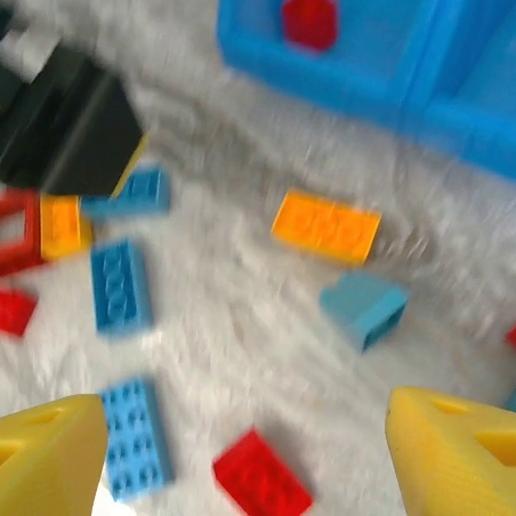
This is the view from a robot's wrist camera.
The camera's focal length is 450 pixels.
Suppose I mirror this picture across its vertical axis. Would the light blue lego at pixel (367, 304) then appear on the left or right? left
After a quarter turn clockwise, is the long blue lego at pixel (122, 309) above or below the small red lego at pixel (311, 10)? above
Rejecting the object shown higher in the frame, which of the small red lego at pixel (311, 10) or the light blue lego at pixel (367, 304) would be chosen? the light blue lego
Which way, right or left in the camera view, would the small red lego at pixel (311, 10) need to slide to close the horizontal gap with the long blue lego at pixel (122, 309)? left
